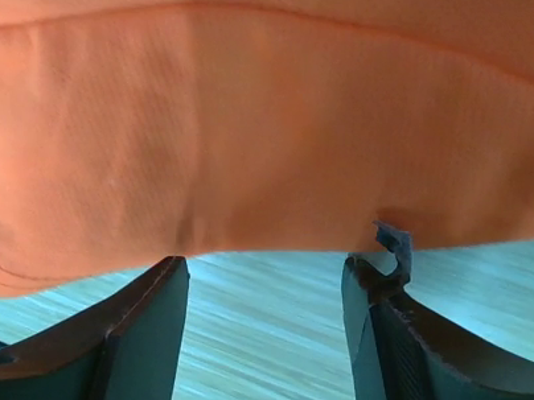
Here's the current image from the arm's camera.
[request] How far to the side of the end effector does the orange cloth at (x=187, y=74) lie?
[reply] left by 0.7 inches
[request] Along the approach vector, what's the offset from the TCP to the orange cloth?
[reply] 0.7 inches
